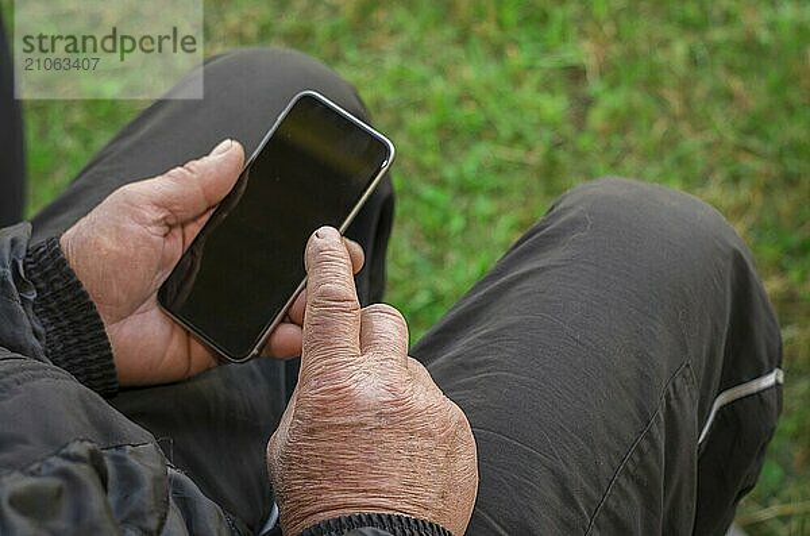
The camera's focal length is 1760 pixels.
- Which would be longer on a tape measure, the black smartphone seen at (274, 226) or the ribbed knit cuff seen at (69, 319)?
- The black smartphone.
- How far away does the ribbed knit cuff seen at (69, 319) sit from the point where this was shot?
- 864 mm.
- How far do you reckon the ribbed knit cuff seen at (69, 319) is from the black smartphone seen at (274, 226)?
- 119 mm.
